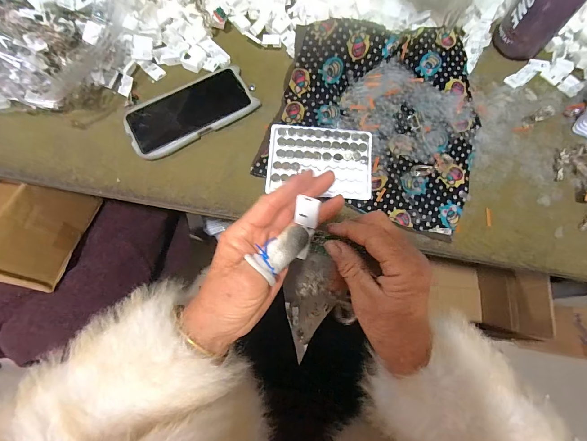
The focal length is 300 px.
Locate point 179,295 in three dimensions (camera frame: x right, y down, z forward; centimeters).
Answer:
(-10.3, 6.8, 27.5)

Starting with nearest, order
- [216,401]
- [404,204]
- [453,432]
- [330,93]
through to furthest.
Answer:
[453,432] < [216,401] < [404,204] < [330,93]

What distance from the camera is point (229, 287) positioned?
22.9 centimetres

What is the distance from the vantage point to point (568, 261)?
0.35 m

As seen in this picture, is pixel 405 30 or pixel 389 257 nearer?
pixel 389 257

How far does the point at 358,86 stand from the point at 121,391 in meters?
0.43

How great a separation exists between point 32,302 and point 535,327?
3.619ft

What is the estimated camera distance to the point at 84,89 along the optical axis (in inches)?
17.10

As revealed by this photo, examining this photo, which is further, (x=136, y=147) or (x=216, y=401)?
(x=136, y=147)

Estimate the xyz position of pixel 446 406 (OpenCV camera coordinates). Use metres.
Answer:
(0.113, 0.136, 0.213)

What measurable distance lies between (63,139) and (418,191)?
1.587 ft

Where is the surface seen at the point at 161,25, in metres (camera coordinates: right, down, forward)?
(-0.194, -0.287, 0.458)

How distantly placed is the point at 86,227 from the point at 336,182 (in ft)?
1.59

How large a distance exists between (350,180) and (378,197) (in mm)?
40

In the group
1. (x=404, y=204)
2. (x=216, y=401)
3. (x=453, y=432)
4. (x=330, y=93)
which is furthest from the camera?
(x=330, y=93)

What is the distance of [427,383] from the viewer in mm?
220

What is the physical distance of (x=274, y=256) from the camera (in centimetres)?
24.0

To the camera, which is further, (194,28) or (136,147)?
(194,28)

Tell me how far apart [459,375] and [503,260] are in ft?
0.64

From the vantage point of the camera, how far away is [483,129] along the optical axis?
40.3cm

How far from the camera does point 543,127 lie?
1.324 ft

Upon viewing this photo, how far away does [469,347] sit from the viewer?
0.804 ft

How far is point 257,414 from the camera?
0.29 m
